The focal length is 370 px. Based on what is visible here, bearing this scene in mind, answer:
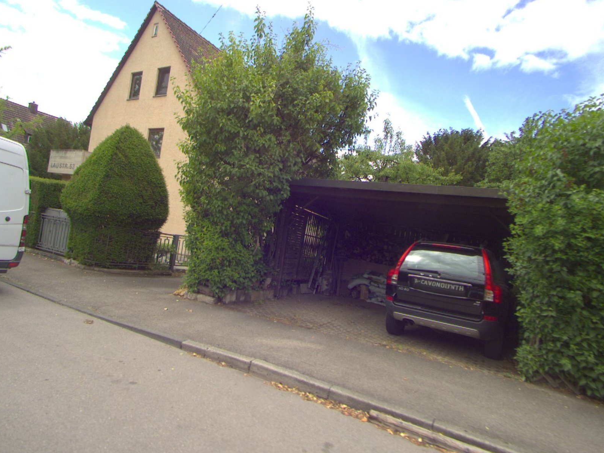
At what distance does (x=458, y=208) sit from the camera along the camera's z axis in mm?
7151

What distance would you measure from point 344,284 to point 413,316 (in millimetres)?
5324

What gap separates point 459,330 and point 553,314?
1327mm

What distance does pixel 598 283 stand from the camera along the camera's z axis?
14.1 ft

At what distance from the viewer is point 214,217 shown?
23.7ft

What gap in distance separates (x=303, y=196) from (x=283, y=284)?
83.5 inches

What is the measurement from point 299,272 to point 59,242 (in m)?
6.68

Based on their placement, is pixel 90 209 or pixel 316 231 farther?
pixel 316 231

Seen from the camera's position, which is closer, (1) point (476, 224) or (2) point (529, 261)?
(2) point (529, 261)

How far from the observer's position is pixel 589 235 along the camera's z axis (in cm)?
427

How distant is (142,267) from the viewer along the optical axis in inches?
415

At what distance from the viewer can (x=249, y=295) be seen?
783 centimetres

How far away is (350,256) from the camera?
11.4 meters

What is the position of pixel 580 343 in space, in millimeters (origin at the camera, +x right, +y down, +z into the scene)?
(3172, 1290, 4413)

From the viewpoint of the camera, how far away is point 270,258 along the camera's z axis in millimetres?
8773

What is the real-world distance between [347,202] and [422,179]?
514 cm

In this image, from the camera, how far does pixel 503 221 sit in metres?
7.45

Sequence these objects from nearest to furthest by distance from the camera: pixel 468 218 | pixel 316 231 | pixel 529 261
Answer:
pixel 529 261
pixel 468 218
pixel 316 231

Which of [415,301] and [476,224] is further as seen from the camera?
[476,224]

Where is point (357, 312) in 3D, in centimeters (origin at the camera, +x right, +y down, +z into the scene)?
(127, 190, 864)

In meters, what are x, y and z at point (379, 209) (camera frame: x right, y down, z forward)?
(1.76, -0.37, 8.59)

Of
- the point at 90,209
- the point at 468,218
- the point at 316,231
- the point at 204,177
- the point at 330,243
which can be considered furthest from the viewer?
the point at 330,243

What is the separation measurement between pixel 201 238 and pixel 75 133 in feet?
104
